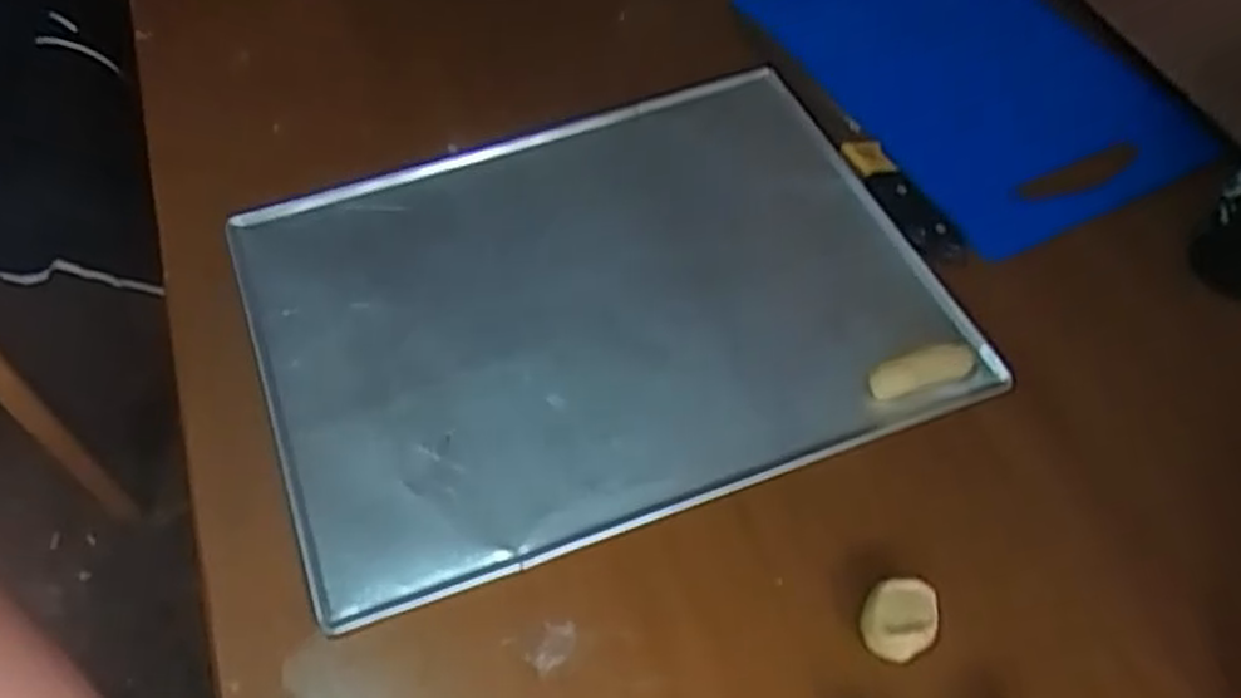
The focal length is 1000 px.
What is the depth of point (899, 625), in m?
0.526
